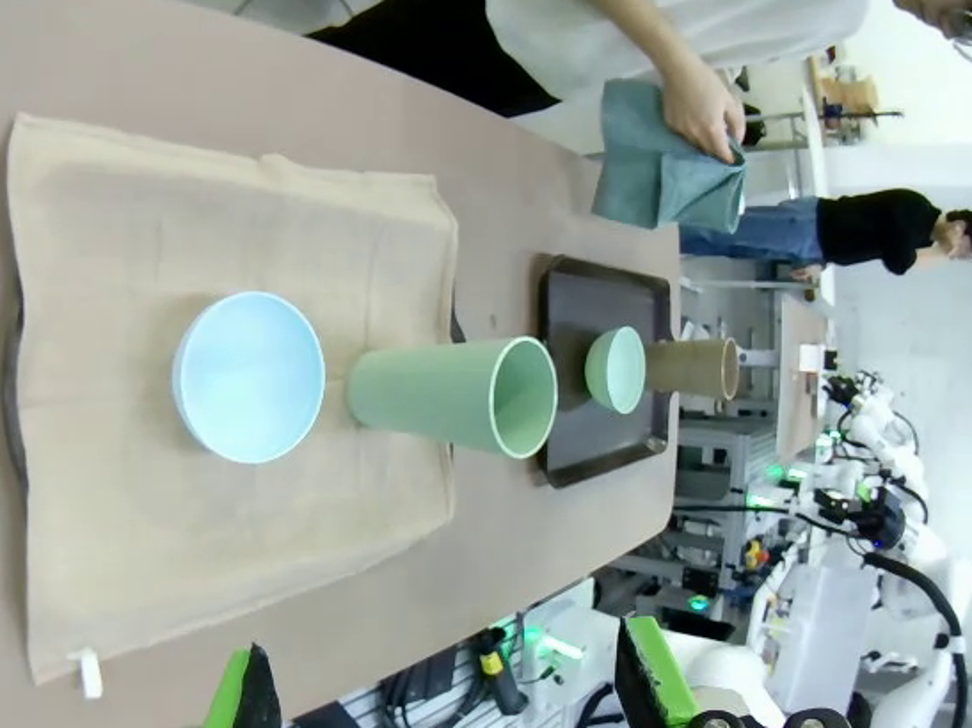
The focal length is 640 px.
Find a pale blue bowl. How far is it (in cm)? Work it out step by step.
Pixel: (249, 370)
Edges: (248, 292), (248, 462)
Span in the image = 462 - 292 = 170 px
True span ≈ 11.9 cm
Depth = focal length · true span / span in the image = 640 · 11.9 / 170 = 44.8 cm
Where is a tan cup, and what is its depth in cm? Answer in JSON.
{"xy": [702, 368], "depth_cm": 81.7}
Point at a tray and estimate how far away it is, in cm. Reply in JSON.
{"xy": [589, 299], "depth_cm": 81.4}
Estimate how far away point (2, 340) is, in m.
0.350
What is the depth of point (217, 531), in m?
0.474
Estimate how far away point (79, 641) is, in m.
0.400
